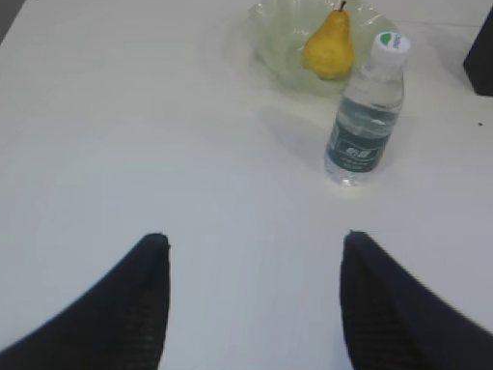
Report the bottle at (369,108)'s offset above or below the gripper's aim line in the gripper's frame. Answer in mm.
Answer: Down 56 mm
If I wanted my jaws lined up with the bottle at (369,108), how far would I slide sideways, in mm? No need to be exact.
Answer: Right 109 mm
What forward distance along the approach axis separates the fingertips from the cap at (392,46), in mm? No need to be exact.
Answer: Approx. 308 mm
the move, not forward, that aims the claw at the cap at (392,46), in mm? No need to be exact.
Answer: Right 119 mm, up 3 mm
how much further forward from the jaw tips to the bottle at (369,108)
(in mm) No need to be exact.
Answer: Approx. 322 mm
